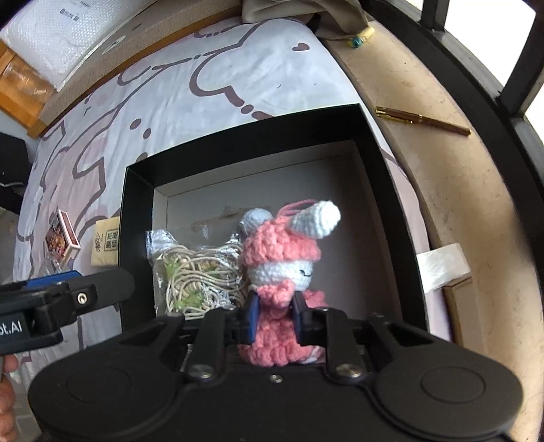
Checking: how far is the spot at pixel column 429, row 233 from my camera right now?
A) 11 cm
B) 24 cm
B) 24 cm
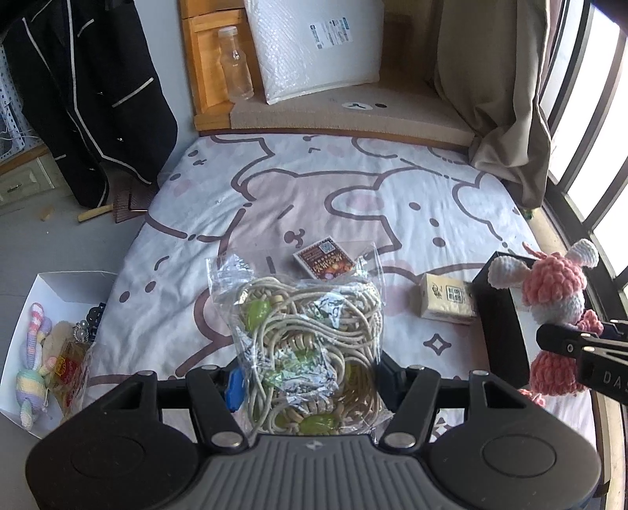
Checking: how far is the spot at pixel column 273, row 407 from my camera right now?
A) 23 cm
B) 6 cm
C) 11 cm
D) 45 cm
C) 11 cm
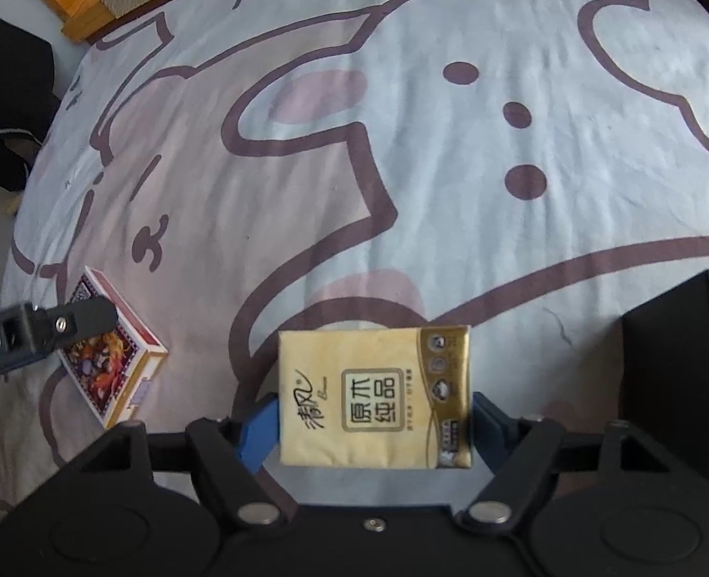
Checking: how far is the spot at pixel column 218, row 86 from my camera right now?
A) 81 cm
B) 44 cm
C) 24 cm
C) 24 cm
